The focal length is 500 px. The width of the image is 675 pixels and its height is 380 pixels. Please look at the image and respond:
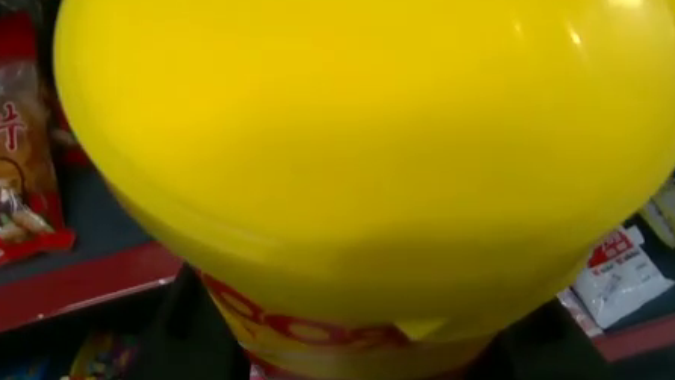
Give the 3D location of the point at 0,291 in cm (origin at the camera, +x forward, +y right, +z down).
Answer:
(39.4, -28.3, 8.5)

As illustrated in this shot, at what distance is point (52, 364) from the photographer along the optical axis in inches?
31.11

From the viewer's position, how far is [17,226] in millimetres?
401

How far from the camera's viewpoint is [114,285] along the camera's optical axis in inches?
15.52

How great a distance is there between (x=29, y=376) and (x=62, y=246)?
53.3 centimetres

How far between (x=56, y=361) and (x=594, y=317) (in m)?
0.86

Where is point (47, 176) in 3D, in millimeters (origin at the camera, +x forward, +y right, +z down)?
(442, -269, -13)

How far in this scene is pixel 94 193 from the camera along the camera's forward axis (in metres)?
0.47

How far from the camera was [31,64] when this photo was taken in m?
0.48

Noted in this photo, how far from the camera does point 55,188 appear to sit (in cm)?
44.5

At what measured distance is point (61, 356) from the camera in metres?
0.80

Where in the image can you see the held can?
(379,111)

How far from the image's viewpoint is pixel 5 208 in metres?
0.40

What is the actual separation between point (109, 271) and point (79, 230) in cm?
6.1
